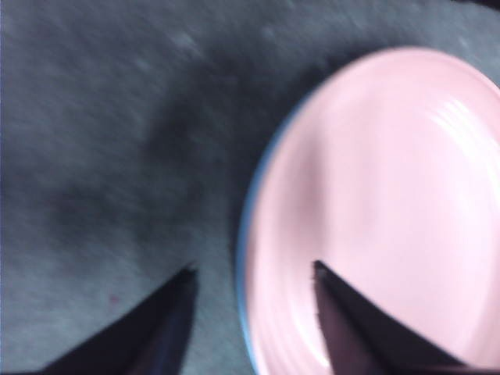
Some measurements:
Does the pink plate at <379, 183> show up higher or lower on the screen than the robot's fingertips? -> higher
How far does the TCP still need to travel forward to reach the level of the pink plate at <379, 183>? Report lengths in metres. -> 0.082 metres
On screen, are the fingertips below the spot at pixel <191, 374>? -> no
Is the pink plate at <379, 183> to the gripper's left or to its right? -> right
